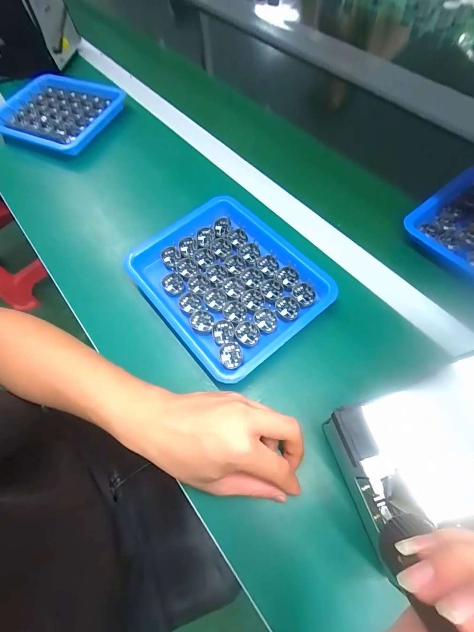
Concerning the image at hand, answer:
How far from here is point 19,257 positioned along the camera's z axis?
1357 millimetres

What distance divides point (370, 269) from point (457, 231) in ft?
0.41

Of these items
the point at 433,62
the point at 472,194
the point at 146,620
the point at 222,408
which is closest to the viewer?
the point at 222,408

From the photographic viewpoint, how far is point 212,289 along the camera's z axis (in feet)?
1.22

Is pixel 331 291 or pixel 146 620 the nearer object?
pixel 331 291

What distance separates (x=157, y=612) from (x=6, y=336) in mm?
382

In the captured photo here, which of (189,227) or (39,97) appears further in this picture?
(39,97)

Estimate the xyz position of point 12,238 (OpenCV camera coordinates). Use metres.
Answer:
(-0.928, -0.322, 1.273)

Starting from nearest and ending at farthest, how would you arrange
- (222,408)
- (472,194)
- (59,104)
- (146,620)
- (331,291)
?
1. (222,408)
2. (331,291)
3. (146,620)
4. (472,194)
5. (59,104)

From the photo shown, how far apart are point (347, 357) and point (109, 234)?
2.030 ft

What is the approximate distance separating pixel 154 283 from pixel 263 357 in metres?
0.17

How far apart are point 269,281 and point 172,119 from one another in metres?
0.44

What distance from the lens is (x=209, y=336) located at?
0.35 meters

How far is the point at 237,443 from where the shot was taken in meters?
0.23

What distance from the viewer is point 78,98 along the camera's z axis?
1.895 feet

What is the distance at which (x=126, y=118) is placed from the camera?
1.878ft

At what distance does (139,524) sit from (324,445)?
0.29 meters

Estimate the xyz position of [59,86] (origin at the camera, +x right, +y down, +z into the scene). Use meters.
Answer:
(-0.344, -0.445, 0.595)

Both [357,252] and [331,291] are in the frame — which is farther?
[357,252]

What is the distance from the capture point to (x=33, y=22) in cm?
59.4

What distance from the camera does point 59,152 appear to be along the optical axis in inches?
20.81

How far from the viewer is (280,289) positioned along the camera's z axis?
36.7 centimetres

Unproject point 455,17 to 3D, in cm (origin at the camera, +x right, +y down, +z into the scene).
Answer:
(49.5, -67.5, 69.5)
